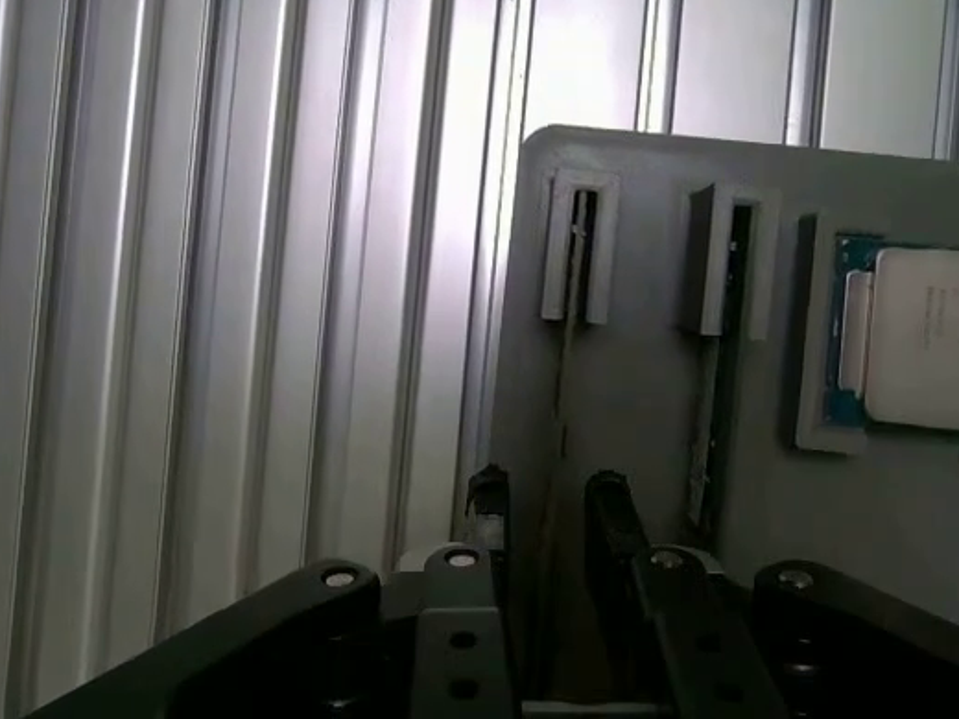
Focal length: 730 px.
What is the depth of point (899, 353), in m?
0.171
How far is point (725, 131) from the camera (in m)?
0.192
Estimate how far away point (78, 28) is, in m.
0.202
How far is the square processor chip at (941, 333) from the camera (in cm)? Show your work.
Actual size ≈ 4.2 cm
Edges: (933, 428), (949, 250)
Size in the image = √((949 - 933)² + (428 - 250)²) = 179 px
Depth = focal length × actual size / size in the image = 730 × 4.2 / 179 = 17.1 cm
